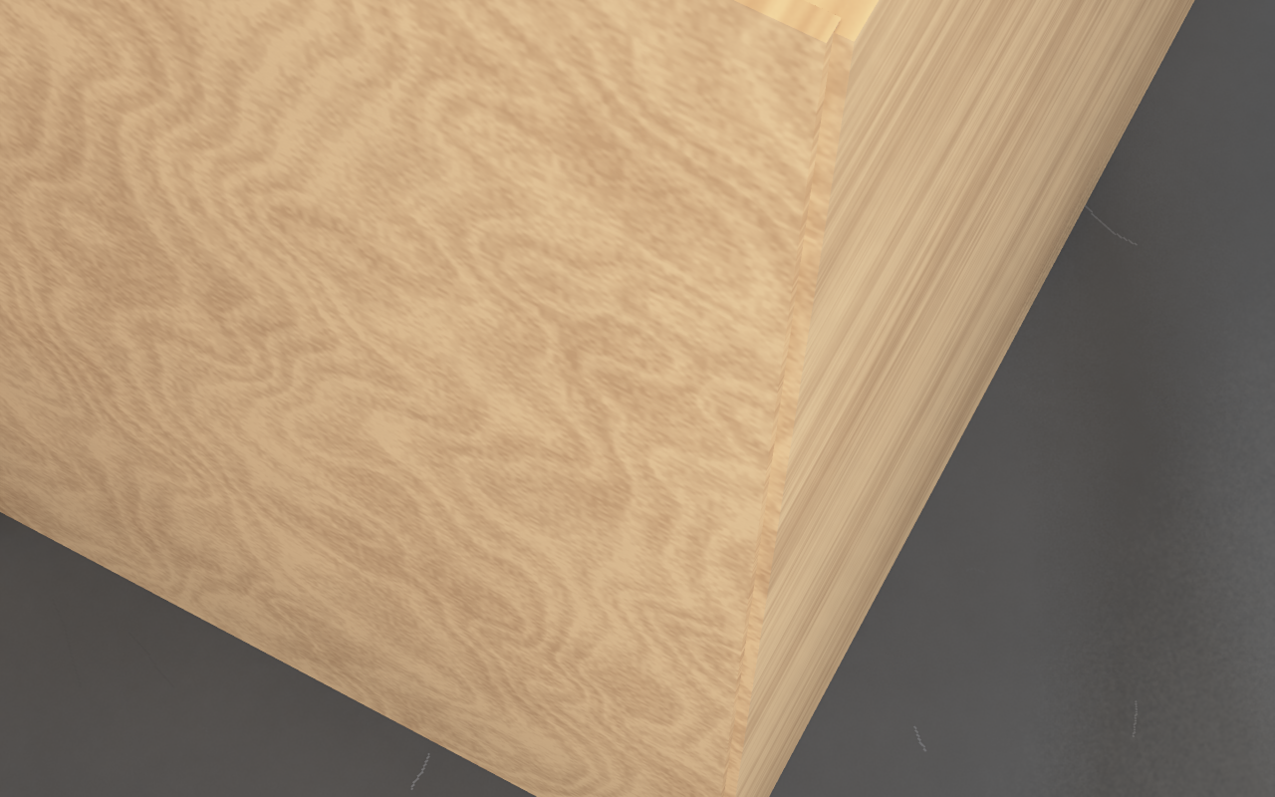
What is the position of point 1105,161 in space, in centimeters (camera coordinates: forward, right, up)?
(99.4, 16.7, 8.5)

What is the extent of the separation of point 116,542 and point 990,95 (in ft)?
1.326

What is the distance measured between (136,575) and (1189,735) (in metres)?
0.354

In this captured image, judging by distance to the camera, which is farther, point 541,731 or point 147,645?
point 147,645

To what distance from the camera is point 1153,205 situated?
100.1cm

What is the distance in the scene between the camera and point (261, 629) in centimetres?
90.4

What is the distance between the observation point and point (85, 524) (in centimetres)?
90.4

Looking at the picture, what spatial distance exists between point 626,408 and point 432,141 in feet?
0.293

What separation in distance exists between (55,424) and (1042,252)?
0.328 m

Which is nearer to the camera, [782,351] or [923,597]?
[782,351]

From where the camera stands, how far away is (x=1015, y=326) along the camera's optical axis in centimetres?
96.0

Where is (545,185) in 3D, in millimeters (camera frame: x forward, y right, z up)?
(512, -17, 39)

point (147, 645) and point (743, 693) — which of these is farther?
point (147, 645)

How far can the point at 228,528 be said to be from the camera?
82.1 cm

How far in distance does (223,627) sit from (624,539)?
1.010 feet

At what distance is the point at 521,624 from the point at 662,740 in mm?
59

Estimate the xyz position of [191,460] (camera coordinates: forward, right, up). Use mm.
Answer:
(780, -125, -17)

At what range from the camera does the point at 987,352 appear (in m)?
0.903

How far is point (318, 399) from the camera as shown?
2.231ft

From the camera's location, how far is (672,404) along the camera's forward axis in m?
0.570

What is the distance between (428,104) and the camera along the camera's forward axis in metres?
0.507

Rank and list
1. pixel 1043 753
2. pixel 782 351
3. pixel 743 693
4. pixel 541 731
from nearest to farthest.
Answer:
pixel 782 351, pixel 743 693, pixel 541 731, pixel 1043 753

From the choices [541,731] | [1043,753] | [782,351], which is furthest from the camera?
[1043,753]
